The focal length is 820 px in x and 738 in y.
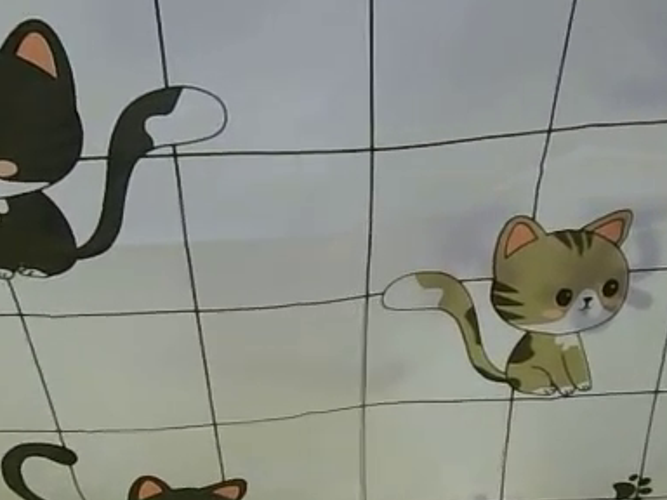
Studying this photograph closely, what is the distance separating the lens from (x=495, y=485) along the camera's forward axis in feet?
2.23

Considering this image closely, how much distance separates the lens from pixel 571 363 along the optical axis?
2.096ft

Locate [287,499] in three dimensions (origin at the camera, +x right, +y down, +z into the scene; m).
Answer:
(-0.040, 0.239, 0.684)

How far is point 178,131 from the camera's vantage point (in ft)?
1.69

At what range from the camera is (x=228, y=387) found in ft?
1.99

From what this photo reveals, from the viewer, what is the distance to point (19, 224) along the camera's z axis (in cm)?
52.2

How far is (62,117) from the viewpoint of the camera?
0.50 meters

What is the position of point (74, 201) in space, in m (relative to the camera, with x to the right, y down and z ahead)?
(-0.157, -0.031, 0.519)

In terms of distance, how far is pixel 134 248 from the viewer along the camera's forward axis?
536mm

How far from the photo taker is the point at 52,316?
0.56 m

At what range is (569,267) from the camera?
60.4cm

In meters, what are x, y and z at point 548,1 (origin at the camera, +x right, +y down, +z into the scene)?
(0.123, -0.154, 0.507)
